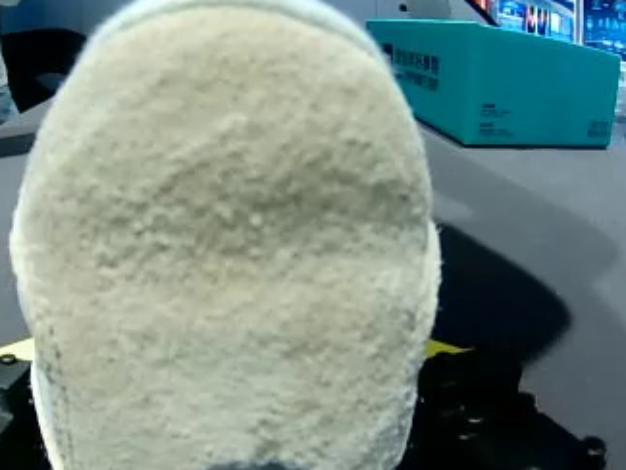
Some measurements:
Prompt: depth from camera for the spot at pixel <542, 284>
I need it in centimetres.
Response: 20.9

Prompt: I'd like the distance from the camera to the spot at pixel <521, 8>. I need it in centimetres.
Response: 459.6

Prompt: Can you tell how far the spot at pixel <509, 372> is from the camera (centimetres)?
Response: 8.2

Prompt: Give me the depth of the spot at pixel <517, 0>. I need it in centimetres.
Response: 455.3

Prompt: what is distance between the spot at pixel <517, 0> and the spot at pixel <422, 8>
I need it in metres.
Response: 5.303

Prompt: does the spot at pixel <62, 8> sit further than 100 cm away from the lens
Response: Yes

